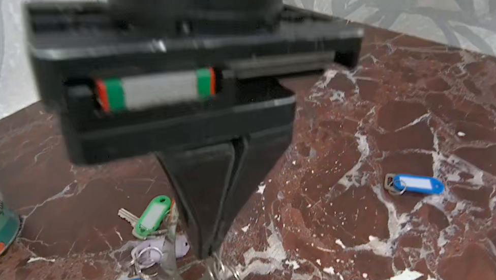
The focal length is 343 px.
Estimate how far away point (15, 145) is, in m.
0.46
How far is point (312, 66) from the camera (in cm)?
11.5
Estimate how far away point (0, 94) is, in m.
0.53
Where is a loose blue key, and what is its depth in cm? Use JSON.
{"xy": [415, 184], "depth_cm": 34.7}
